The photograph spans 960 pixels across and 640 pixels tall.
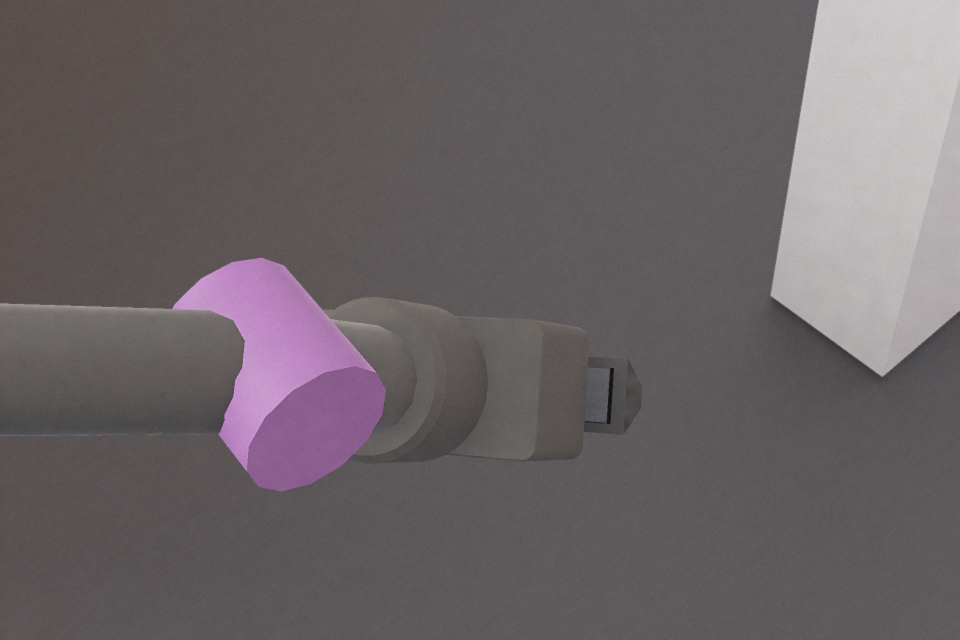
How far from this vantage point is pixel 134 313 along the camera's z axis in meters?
0.545

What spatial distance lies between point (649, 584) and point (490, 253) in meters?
0.502

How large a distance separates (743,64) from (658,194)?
274mm

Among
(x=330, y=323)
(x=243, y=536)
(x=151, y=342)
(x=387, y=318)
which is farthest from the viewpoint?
(x=243, y=536)

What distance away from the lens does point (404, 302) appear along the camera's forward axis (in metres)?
0.647

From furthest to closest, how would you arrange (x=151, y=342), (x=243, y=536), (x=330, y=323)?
(x=243, y=536) > (x=330, y=323) > (x=151, y=342)

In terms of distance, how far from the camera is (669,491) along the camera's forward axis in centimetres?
187.3

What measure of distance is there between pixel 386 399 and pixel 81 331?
0.126 meters

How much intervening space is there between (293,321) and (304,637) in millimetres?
1261

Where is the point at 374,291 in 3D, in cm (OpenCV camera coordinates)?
(-12.9, -3.5, 206.9)

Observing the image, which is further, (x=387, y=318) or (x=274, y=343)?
(x=387, y=318)

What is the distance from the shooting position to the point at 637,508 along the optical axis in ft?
6.102

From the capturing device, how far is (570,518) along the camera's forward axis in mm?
1854

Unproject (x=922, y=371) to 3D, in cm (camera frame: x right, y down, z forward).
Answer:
(51.4, 6.0, 196.9)

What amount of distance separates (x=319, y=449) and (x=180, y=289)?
1.544 metres

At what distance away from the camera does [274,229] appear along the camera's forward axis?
7.016ft

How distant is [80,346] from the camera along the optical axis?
0.525 meters

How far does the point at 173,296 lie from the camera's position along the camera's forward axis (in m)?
2.072

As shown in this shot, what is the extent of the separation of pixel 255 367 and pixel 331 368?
0.081ft

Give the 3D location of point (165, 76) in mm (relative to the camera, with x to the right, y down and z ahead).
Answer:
(-431, -334, 2325)

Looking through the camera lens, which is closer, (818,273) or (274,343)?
(274,343)

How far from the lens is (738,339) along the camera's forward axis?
200.6cm

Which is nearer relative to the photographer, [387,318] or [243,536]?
[387,318]
